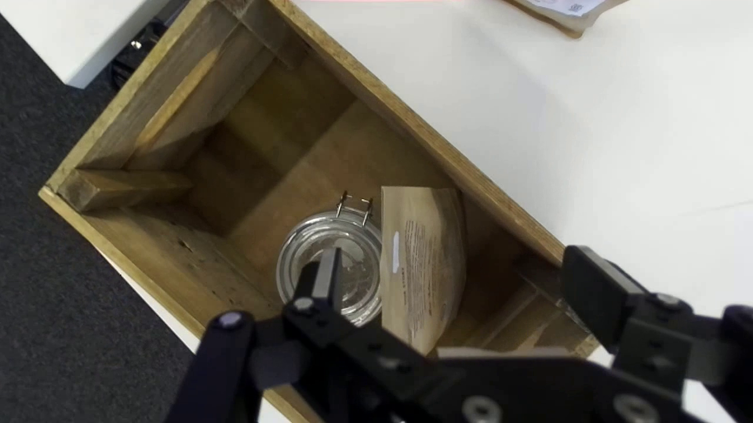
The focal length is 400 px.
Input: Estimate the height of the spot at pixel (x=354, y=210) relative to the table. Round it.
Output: 4 inches
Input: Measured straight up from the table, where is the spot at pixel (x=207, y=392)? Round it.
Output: 13 inches
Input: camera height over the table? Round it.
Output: 16 inches
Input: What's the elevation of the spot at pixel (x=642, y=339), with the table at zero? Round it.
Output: 12 inches
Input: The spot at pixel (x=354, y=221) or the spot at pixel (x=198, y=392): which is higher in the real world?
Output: the spot at pixel (x=198, y=392)
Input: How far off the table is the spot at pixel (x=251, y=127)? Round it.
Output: 0 inches
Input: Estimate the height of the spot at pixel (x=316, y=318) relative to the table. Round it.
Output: 12 inches
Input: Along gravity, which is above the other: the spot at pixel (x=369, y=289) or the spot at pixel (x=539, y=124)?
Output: the spot at pixel (x=369, y=289)
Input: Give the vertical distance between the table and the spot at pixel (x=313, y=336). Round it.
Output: 12 inches
